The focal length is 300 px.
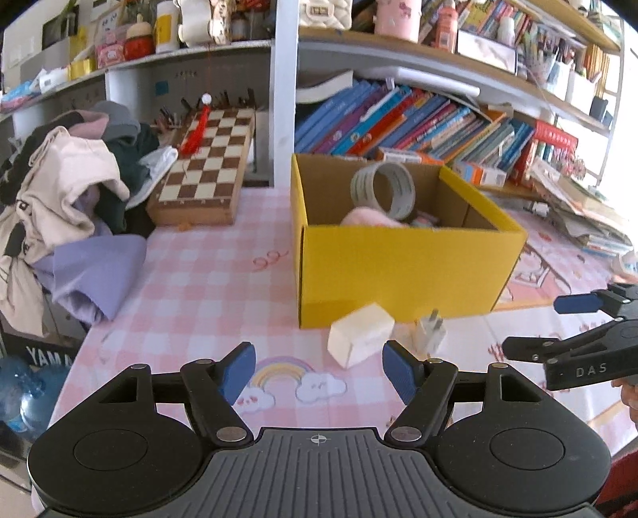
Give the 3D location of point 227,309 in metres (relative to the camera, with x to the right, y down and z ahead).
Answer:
(-0.101, 0.037, 0.313)

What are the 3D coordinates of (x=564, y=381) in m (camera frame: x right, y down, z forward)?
(0.143, 0.062, 0.121)

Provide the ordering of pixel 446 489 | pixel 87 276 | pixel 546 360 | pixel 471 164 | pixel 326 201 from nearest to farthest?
pixel 446 489 < pixel 546 360 < pixel 87 276 < pixel 326 201 < pixel 471 164

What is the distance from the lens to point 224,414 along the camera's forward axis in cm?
6.7

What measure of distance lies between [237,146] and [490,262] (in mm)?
436

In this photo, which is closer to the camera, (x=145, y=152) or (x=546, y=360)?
(x=546, y=360)

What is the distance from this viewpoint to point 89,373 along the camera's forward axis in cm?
22.1

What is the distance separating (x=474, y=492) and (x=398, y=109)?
684 millimetres

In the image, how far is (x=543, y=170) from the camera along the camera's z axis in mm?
611

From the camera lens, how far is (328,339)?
290mm

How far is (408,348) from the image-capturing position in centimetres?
28.6

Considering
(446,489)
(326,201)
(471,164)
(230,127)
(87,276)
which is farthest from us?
(471,164)

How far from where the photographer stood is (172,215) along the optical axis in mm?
425

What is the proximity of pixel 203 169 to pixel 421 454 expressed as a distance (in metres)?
0.498

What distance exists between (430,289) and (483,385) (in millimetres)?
210

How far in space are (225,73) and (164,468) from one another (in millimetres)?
882

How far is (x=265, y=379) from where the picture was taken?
248 mm

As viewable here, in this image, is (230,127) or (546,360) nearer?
(546,360)

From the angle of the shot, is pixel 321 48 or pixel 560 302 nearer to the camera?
pixel 560 302

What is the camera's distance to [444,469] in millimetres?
46

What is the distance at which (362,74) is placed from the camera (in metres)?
0.538

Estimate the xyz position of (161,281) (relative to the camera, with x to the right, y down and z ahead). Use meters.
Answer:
(-0.200, 0.008, 0.338)

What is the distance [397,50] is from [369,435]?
67.5cm
